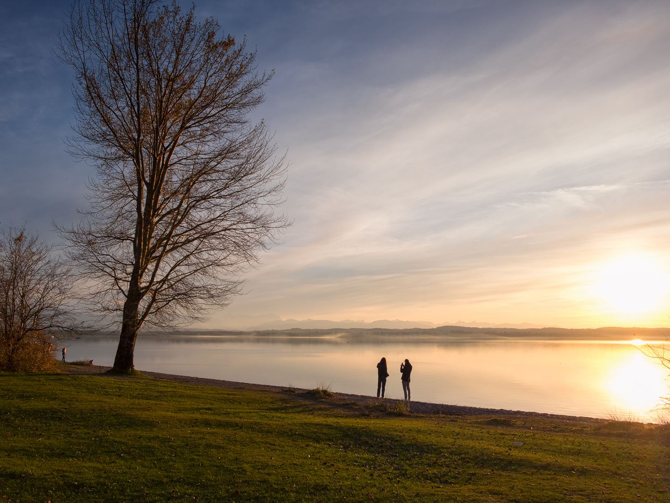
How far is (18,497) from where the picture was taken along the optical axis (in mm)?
6057

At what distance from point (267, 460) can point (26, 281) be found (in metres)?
18.2

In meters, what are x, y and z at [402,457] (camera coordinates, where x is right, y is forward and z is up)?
(1.56, 9.63, -4.77)

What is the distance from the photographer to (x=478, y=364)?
4414 cm

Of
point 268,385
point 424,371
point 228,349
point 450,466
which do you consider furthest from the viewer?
point 228,349

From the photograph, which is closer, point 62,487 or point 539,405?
point 62,487

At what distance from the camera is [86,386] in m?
15.0

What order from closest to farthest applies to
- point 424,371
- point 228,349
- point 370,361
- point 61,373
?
1. point 61,373
2. point 424,371
3. point 370,361
4. point 228,349

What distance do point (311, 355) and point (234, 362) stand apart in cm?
1302

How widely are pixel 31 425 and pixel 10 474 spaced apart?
11.7ft

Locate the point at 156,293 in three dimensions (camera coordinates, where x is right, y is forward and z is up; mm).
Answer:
(-8638, 19940, -2035)

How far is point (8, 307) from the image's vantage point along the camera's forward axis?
779 inches

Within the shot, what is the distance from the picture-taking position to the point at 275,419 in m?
12.7

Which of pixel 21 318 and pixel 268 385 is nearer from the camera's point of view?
pixel 21 318

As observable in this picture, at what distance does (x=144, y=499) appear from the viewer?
6405mm

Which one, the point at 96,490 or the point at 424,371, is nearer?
the point at 96,490

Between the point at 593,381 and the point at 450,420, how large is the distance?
22825 millimetres

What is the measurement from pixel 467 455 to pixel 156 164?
17962mm

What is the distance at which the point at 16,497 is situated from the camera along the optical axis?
19.8ft

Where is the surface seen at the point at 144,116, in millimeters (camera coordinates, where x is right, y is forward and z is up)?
(-9471, 20576, 6705)

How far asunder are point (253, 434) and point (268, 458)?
2.05 metres

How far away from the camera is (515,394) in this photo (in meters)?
25.3

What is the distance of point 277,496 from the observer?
22.5ft
